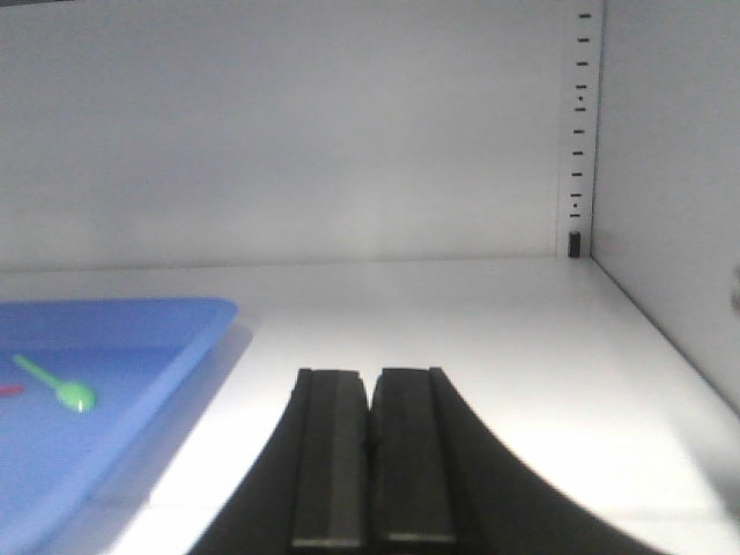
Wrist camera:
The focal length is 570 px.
**Question:** Depth estimate for point column 296, row 229, please. Use a full sentence.
**Answer:** From the lens, point column 296, row 229 is about 23.2 inches away.

**Question:** does point column 23, row 376 sit closer to the lens than point column 549, row 79 does
Yes or no?
**Answer:** Yes

**Question:** Point column 393, row 347 is how far from the camera? Use a full sentence.
**Answer:** From the viewpoint of this photo, point column 393, row 347 is 15.5 inches away.

**Question:** Where along the depth axis is point column 89, row 222, counting from the camera? Use a full sentence.
**Answer:** The depth at point column 89, row 222 is 24.0 inches.

**Question:** camera to point column 127, row 426 distance pls
Use a full sentence.
**Answer:** The camera is separated from point column 127, row 426 by 10.1 inches.

**Question:** What's the range from the camera to point column 68, row 154? Use a full sentence.
**Answer:** Point column 68, row 154 has a depth from the camera of 23.1 inches.

**Question:** Please determine how far apart point column 127, row 426 and point column 549, row 79 are. Use a full sentence.
**Answer:** Between point column 127, row 426 and point column 549, row 79, the distance is 17.6 inches.

**Question:** If you measured straight from point column 89, row 222 to point column 296, row 229 with a ruler, what would you get? Use a full sentence.
**Answer:** In the real scene, point column 89, row 222 and point column 296, row 229 are separated by 8.7 inches, point to point.

